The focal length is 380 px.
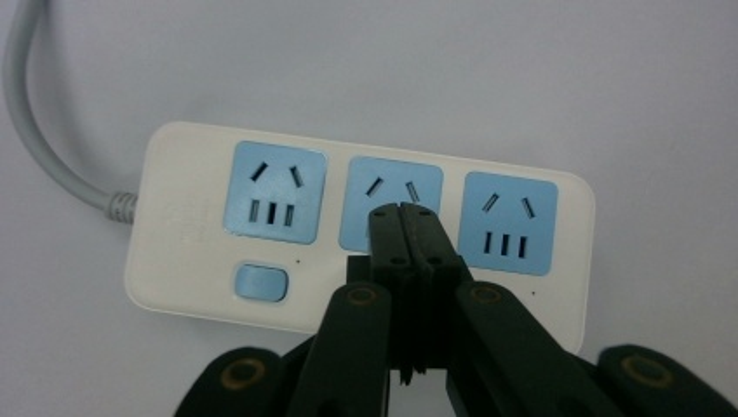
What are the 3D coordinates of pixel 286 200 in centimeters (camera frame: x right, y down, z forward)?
(-3.0, -0.3, 13.6)

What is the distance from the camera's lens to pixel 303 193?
136 millimetres

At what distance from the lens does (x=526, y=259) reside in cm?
13.4

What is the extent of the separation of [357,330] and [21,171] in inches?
7.49

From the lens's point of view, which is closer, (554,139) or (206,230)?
(206,230)

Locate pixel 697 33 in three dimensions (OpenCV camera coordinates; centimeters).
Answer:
(15.5, -8.3, 17.7)

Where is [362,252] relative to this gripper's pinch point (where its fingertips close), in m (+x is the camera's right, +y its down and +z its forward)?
(-0.012, 0.008, 0.021)

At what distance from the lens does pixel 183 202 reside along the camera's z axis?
136 millimetres

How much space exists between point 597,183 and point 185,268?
17.5 centimetres

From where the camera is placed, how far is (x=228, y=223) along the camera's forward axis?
0.444 feet

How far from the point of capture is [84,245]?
16.4 cm

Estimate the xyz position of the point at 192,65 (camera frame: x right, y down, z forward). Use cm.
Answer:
(-8.1, -6.6, 17.2)

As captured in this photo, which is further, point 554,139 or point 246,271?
point 554,139

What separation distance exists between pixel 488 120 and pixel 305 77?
0.086 m

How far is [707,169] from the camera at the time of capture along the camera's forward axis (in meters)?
0.171

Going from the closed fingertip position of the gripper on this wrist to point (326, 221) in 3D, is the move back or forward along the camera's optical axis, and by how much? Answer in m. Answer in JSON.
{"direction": "forward", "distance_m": 0.022}

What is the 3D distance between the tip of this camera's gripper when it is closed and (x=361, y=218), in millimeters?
25

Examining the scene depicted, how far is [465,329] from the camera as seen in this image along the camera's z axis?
6.7cm

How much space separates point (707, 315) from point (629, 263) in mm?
40

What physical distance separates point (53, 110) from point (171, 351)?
122 millimetres

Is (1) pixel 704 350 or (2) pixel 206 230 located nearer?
(2) pixel 206 230

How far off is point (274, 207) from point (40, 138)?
102 millimetres

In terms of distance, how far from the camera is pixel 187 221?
0.445 ft

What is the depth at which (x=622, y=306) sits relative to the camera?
0.164 metres

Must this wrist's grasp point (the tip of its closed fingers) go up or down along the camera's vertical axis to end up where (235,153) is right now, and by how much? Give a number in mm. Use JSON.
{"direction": "up", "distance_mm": 28}
